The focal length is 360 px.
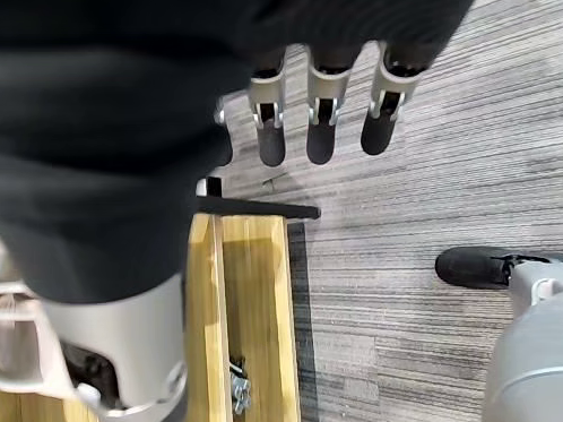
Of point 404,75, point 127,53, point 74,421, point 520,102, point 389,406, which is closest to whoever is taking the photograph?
point 127,53

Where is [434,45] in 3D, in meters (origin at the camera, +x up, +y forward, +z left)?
(0.035, 0.082, -0.033)

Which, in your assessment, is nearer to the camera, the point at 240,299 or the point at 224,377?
the point at 224,377

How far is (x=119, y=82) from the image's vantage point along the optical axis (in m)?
0.041

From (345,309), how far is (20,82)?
70.8 centimetres

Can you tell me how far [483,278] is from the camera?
544 millimetres

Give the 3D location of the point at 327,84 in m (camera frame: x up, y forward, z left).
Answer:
(0.052, 0.152, -0.019)

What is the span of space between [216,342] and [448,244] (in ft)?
1.336

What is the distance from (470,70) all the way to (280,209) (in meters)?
0.374

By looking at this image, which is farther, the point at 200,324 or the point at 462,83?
the point at 462,83

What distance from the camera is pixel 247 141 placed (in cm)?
85.3

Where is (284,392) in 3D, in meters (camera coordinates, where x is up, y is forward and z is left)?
(-0.340, 0.645, -0.006)

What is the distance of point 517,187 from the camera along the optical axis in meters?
0.563

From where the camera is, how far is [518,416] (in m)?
0.116

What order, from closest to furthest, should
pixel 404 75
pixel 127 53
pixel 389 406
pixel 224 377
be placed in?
pixel 127 53 → pixel 404 75 → pixel 224 377 → pixel 389 406

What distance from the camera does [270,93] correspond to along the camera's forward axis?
145mm

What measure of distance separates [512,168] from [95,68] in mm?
645

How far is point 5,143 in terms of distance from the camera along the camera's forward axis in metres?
0.040

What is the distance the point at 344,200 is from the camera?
2.328 feet

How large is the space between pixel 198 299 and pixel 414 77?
454mm

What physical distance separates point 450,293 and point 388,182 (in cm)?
21.5

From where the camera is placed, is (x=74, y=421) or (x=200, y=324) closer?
(x=74, y=421)

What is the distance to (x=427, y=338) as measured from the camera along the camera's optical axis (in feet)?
2.012
